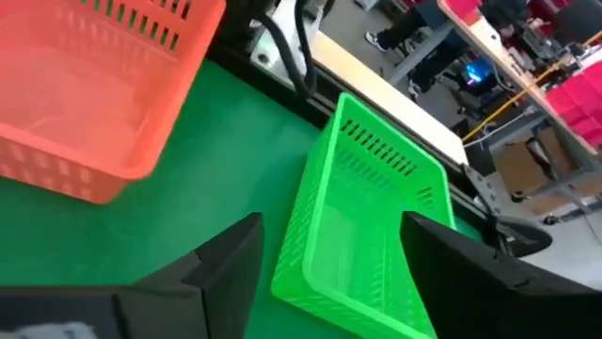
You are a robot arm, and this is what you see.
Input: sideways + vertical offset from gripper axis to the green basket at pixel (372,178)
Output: Right 5.1 cm and down 4.5 cm.
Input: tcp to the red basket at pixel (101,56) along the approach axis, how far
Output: 10.5 cm.
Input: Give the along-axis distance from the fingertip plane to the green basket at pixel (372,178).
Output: 15.3 cm.
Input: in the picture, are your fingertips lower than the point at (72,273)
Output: No.
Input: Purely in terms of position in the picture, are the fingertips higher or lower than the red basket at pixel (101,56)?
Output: Lower.
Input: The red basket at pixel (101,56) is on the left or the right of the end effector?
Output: Left.
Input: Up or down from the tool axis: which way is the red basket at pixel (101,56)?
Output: Up.
